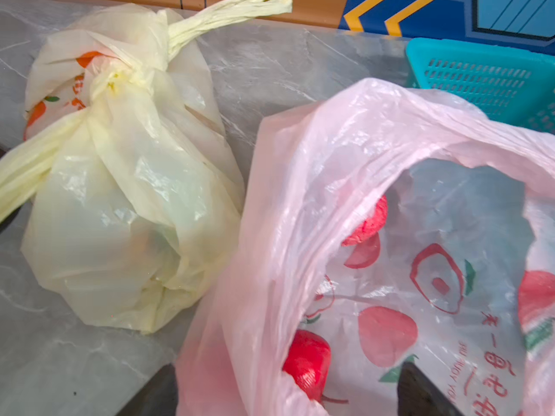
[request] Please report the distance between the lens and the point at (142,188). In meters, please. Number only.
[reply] 0.187
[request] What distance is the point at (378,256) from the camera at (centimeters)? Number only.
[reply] 29.6
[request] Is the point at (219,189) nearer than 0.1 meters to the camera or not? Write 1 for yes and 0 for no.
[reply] 0
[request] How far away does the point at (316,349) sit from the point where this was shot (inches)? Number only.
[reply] 9.1
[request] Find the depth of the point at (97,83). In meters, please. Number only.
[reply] 0.197
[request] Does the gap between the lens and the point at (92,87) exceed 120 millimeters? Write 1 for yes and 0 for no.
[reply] 1
